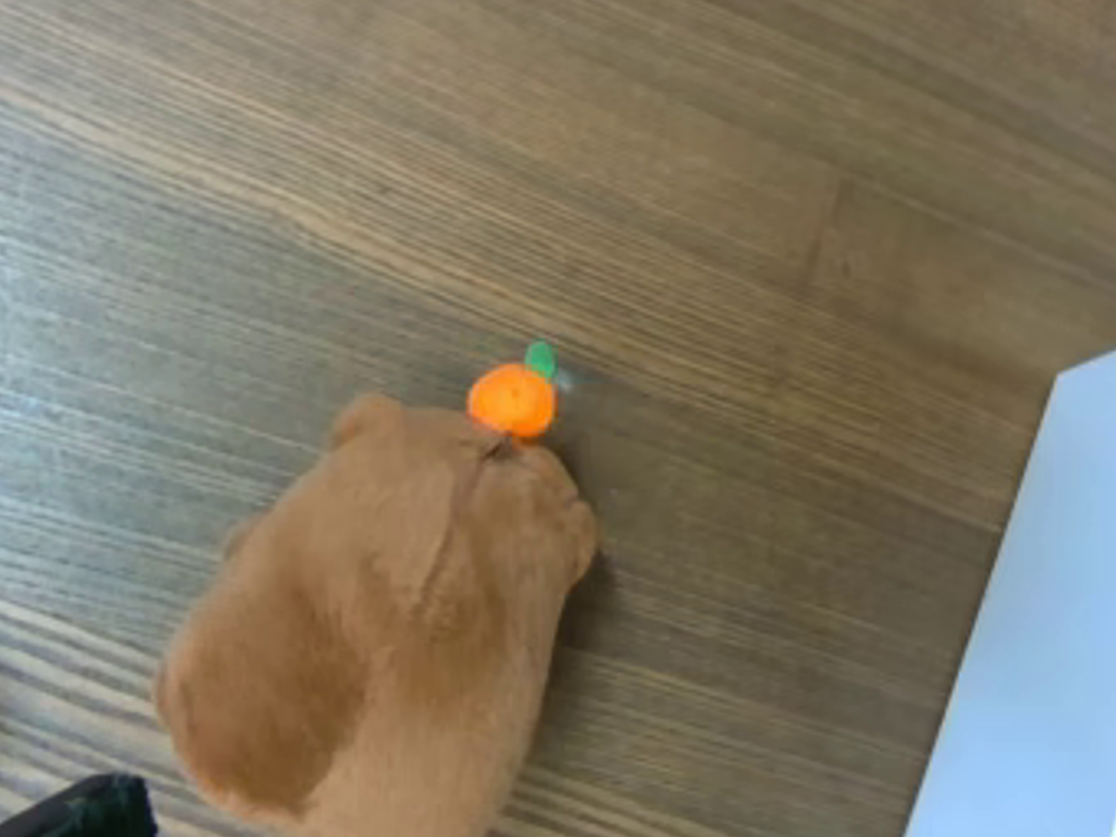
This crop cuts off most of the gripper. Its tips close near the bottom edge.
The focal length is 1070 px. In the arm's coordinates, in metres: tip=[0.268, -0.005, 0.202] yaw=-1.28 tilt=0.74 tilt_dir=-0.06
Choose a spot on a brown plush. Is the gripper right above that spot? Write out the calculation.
Brown plush: at (352, 677)
Spot straight below the gripper: (466, 749)
Gap right in the picture: about -0.025 m
Gap up in the picture: about 0.015 m
Picture right, in the arm's axes = (cos(yaw), sin(yaw)) = (cos(-1.28), sin(-1.28)) = (0.287, -0.958)
Picture up, in the arm's axes = (-sin(yaw), cos(yaw)) = (0.958, 0.287)
Move = gap right * picture right + gap up * picture up = -0.025 * (0.287, -0.958) + 0.015 * (0.958, 0.287) = (0.007, 0.028) m
New position = tip + move = (0.268, -0.005) + (0.007, 0.028) = (0.275, 0.023) m
Distance to move = sqrt(0.007^2 + 0.028^2) = 0.029 m
Lined up (within 0.02 m)? 0.029 >= 0.02, so no
